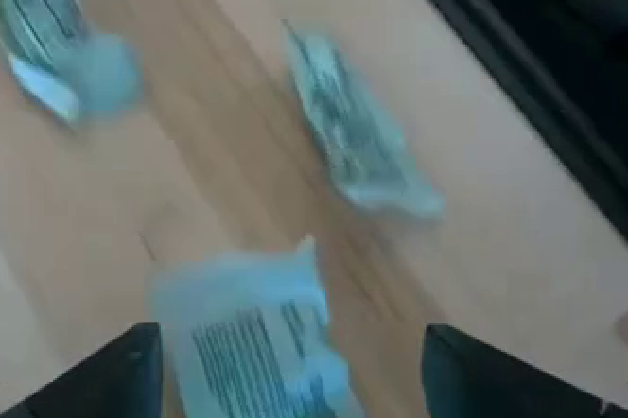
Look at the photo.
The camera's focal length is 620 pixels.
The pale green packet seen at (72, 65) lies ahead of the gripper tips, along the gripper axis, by 0.04m.
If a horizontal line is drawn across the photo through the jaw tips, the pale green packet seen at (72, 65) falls above it.
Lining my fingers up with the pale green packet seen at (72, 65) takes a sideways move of 0.05m left.
